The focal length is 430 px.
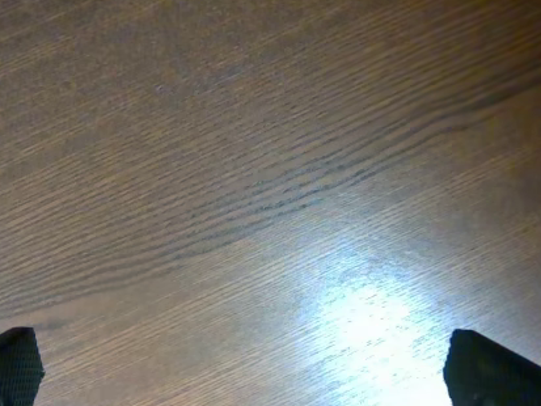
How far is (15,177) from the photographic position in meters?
0.214

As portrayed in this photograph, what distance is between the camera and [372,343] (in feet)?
0.941

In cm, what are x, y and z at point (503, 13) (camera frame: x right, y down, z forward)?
(13.3, -10.9, 24.9)

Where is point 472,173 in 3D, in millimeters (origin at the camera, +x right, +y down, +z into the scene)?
(124, -18, 271)

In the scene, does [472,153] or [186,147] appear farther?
[472,153]

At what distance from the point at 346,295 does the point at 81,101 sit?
0.632ft

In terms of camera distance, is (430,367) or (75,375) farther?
(430,367)

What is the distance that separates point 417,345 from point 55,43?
28.5 centimetres

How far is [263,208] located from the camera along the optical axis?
24.8 cm

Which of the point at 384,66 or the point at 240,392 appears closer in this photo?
the point at 384,66

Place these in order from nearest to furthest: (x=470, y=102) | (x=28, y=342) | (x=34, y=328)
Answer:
(x=28, y=342), (x=34, y=328), (x=470, y=102)

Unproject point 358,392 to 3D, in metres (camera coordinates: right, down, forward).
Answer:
(0.059, 0.128, 0.294)

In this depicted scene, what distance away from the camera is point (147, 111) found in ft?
0.722

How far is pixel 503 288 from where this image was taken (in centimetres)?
29.8

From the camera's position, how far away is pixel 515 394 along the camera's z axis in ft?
0.245

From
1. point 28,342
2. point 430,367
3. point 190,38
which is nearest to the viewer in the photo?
point 28,342

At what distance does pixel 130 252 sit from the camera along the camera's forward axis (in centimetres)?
23.7

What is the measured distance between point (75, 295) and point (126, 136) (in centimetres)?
9.6

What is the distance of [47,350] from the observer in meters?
0.241

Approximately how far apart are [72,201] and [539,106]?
0.281 metres

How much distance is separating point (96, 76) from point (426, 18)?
182mm

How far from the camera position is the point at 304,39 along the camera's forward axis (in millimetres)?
228

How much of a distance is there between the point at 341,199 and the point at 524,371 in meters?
0.184
